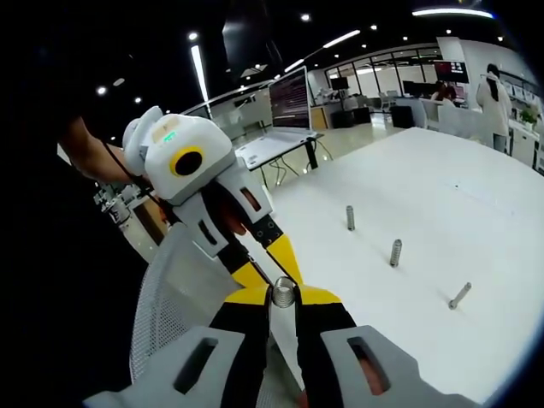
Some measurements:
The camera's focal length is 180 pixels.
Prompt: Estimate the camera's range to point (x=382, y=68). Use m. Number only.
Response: 3.649

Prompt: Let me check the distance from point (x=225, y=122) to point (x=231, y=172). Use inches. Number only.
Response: 258.0

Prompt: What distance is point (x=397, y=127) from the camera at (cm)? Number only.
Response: 342.9

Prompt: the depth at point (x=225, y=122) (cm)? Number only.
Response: 583.3

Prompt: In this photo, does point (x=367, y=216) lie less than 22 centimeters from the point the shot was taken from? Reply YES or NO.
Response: NO

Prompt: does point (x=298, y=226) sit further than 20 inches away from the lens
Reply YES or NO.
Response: NO

